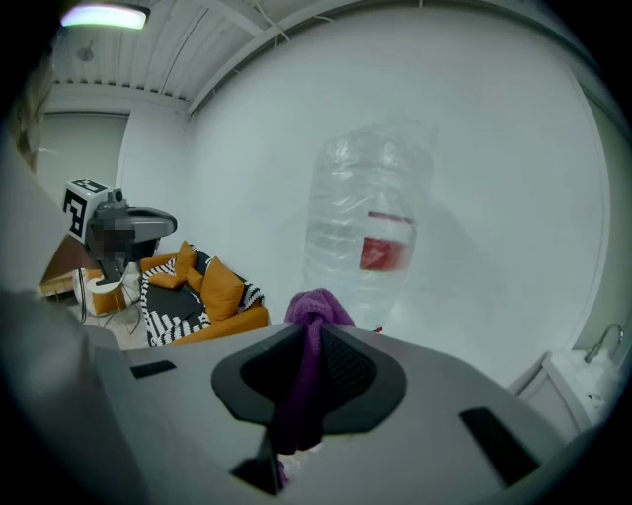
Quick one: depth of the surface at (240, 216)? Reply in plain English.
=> Maybe 957 millimetres.
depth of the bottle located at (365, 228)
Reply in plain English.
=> The bottle located at (365, 228) sits about 250 millimetres away.
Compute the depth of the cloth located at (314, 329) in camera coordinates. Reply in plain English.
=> I'd estimate 104 millimetres.
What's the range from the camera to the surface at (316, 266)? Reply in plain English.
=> It's 315 millimetres away.
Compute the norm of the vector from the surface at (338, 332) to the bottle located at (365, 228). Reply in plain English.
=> 195 millimetres or so.
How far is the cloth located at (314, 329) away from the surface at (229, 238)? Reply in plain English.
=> About 1187 millimetres apart.
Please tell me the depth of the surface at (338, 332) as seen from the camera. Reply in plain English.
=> Roughly 94 millimetres from the viewpoint.
